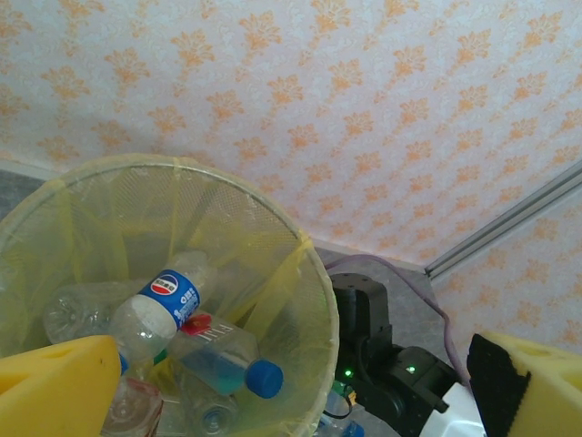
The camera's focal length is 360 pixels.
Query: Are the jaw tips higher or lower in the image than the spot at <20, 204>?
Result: Lower.
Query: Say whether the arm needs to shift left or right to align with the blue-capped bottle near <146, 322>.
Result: Left.
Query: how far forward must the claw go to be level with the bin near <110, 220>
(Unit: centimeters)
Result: 22.2 cm.
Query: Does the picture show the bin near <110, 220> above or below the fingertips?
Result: Above.
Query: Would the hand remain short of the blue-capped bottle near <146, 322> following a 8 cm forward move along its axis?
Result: Yes.
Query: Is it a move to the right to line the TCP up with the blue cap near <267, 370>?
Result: No.
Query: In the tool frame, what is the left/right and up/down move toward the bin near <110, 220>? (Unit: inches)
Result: Left by 6.5 in, down by 2.8 in.
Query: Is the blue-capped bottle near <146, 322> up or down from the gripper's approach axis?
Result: Down.
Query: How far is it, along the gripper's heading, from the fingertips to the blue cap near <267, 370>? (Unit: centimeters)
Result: 10.1 cm.
